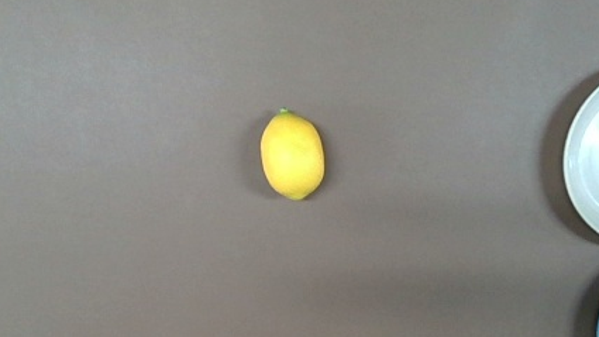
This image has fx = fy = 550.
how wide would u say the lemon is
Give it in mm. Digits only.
61
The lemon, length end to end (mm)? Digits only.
86
